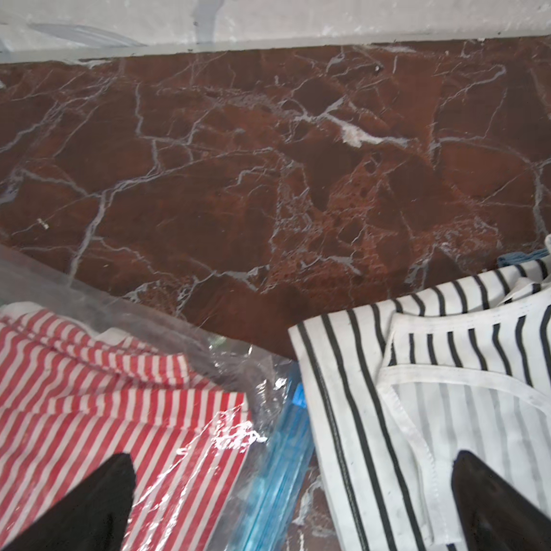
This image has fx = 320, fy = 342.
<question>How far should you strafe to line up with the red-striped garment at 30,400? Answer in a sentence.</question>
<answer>Centering the tool tip on the red-striped garment at 30,400 calls for a sideways translation of 6.7 in to the left.</answer>
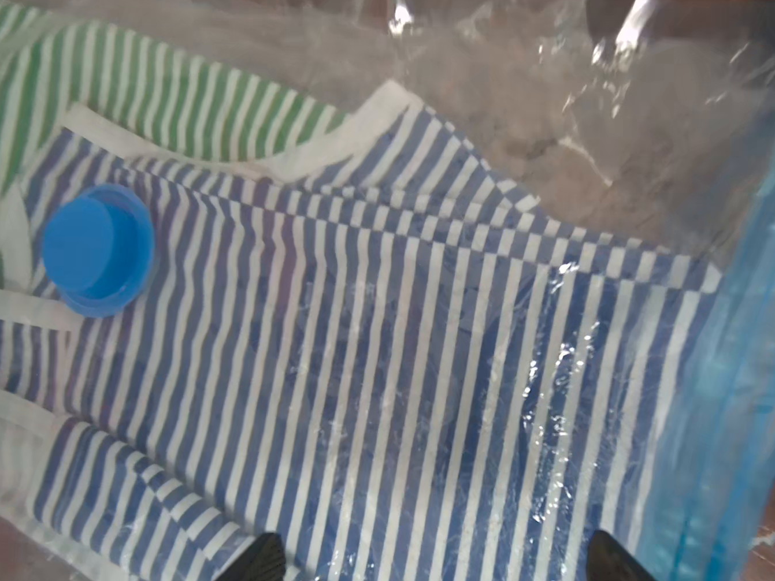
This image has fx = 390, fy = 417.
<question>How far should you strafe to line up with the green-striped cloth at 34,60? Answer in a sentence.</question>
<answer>Centering the tool tip on the green-striped cloth at 34,60 calls for a sideways translation of 7.9 in to the left.</answer>
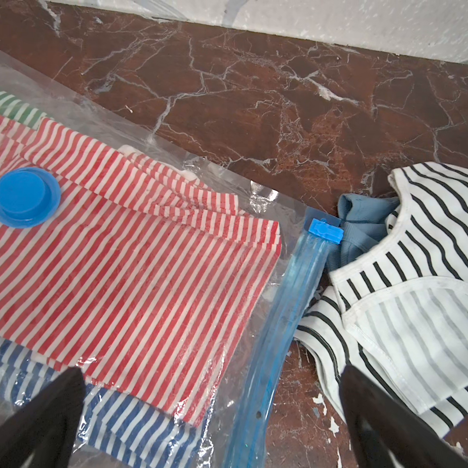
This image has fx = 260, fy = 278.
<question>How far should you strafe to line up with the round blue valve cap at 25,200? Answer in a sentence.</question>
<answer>Centering the tool tip on the round blue valve cap at 25,200 calls for a sideways translation of 6.0 in to the left.</answer>
